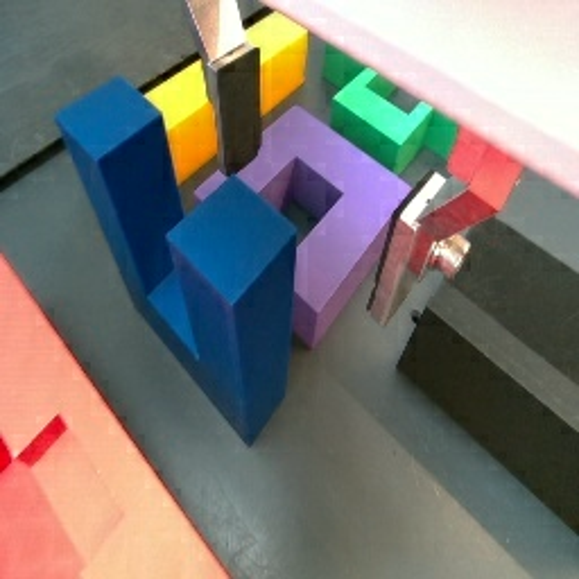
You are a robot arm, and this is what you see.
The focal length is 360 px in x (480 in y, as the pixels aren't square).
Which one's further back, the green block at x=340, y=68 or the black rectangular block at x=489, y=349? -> the green block
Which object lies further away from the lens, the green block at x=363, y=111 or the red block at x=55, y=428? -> the green block
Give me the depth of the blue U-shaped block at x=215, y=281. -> approx. 10.5 centimetres
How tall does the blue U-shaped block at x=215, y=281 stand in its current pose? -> approx. 10.0 centimetres
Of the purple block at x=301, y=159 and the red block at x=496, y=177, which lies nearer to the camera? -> the red block
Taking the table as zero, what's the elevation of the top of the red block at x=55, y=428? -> approx. 5.2 centimetres
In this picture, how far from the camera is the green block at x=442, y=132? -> approx. 28.0 centimetres
